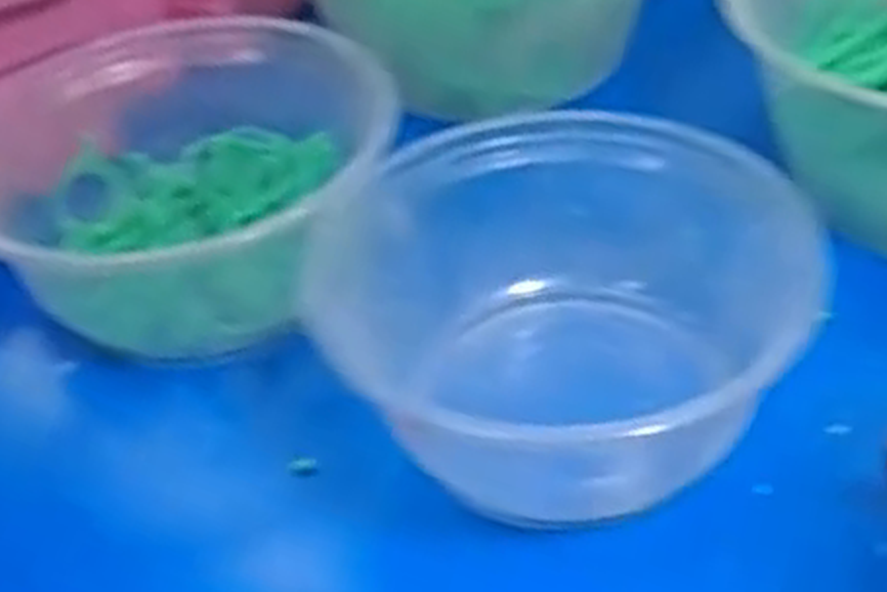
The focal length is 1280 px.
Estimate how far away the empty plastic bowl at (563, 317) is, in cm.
37.6
